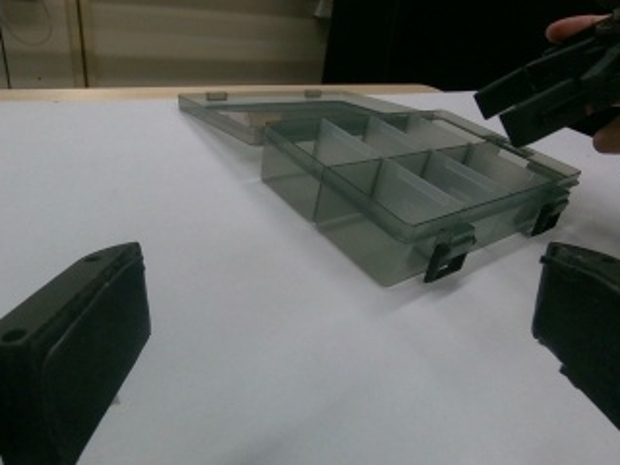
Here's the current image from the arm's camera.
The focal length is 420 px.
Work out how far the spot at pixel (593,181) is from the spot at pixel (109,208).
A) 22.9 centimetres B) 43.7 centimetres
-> B) 43.7 centimetres
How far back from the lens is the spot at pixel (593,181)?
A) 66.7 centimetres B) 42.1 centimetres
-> B) 42.1 centimetres
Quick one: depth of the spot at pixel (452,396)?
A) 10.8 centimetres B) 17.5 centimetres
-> B) 17.5 centimetres
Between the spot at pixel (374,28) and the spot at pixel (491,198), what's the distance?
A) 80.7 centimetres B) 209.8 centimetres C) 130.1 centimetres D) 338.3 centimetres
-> C) 130.1 centimetres
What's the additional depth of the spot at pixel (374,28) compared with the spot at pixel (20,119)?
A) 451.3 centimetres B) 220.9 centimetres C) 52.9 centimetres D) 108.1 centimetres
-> D) 108.1 centimetres
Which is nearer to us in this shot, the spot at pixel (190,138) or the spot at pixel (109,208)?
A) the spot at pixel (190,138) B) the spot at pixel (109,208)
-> B) the spot at pixel (109,208)
